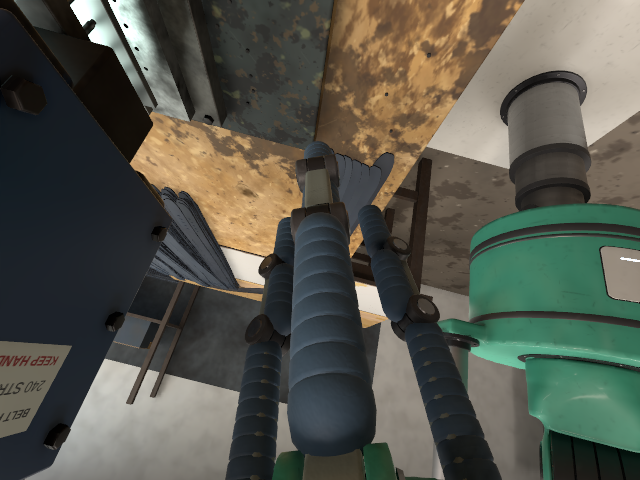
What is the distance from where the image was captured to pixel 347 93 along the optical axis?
1.375ft

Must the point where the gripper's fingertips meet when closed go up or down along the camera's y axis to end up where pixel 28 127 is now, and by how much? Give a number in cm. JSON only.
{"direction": "up", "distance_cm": 4.5}

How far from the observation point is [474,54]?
1.099ft

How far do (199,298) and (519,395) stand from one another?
3466 millimetres

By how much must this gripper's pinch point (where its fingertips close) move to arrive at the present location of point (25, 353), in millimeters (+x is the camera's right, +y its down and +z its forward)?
(-202, 93, 21)

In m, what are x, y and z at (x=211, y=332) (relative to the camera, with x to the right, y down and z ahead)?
(-1.079, 0.920, 2.901)

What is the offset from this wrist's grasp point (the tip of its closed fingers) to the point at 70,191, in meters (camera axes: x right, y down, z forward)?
(-0.174, -0.016, 0.023)

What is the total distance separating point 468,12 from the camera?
0.301m

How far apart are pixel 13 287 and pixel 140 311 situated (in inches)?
127.03

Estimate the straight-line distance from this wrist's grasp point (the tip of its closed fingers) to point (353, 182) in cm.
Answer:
43.3

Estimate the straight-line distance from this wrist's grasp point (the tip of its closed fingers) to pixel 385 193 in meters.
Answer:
0.467

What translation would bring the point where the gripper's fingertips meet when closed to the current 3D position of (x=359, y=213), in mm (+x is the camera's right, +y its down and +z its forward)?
(21, 0, 13)

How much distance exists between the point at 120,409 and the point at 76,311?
10.398ft

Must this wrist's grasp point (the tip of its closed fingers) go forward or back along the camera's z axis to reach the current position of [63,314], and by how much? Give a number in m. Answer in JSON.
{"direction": "forward", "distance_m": 0.045}

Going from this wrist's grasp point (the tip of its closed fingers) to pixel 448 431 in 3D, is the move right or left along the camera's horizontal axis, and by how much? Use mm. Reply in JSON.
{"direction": "right", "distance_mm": 36}

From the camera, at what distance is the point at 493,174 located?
5.137 ft

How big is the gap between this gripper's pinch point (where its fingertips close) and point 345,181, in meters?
0.434

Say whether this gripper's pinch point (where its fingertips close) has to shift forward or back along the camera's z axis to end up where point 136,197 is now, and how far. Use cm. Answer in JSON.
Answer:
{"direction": "forward", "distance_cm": 9.5}

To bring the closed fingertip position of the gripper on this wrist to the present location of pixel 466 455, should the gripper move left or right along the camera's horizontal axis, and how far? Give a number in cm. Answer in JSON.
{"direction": "right", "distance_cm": 3.9}

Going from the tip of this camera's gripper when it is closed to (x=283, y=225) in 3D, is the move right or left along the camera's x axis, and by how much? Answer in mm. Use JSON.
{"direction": "left", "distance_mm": 27}
